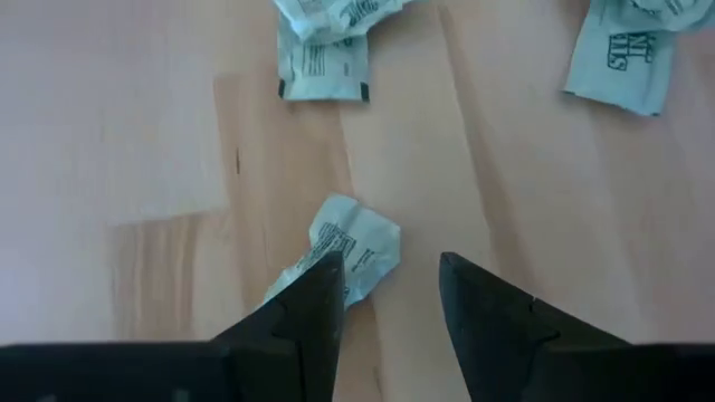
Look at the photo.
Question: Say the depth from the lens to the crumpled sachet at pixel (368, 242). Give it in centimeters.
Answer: Its depth is about 11.8 cm.

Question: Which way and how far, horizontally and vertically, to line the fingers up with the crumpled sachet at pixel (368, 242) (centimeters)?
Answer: Just 0.8 cm left and 0.3 cm up.

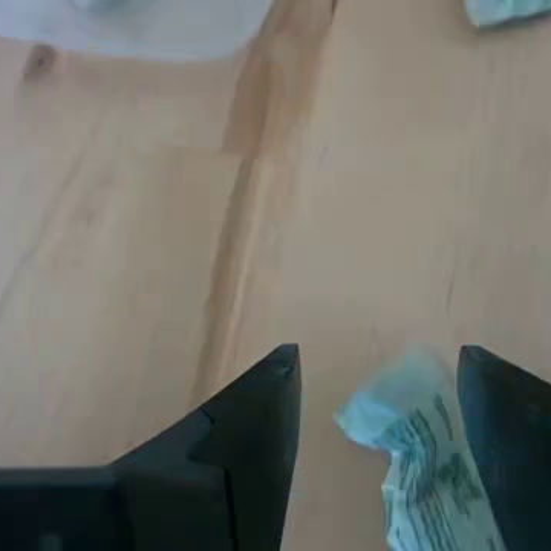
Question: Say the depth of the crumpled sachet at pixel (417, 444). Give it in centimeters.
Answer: Its depth is about 11.4 cm.

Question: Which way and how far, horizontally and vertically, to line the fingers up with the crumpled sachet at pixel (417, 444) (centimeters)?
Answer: Just 0.9 cm right and 1.9 cm down.

